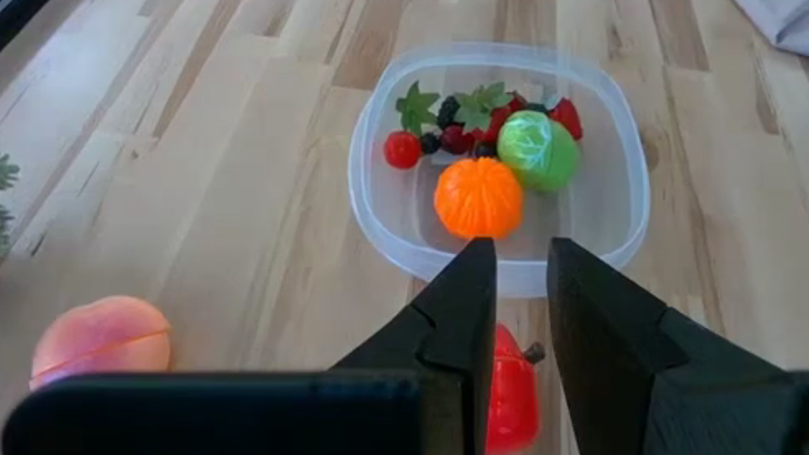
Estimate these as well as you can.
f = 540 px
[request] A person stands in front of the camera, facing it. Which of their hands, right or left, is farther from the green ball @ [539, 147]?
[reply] Right
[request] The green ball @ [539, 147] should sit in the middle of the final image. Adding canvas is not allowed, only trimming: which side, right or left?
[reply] Left
